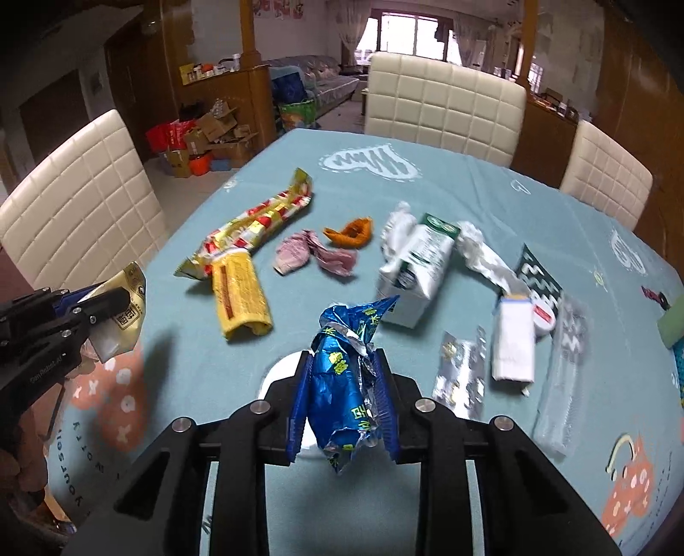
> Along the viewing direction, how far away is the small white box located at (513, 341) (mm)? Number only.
178
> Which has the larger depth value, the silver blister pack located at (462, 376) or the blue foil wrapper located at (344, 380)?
silver blister pack
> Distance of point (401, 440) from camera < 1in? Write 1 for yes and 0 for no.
0
